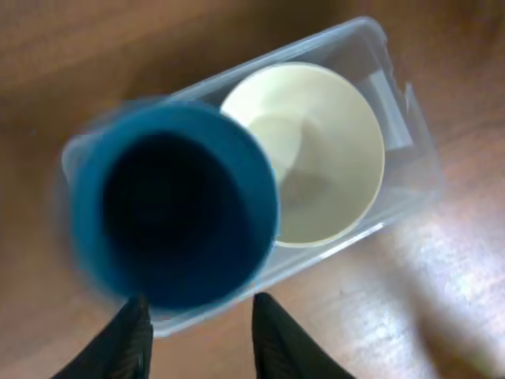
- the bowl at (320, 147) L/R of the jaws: right
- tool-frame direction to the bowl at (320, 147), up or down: down
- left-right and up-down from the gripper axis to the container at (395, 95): 19 centimetres to the right; 1 centimetre up
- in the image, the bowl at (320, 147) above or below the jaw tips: above
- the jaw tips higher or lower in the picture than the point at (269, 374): higher
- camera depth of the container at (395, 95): 33 centimetres
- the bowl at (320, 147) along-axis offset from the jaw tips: 29 centimetres
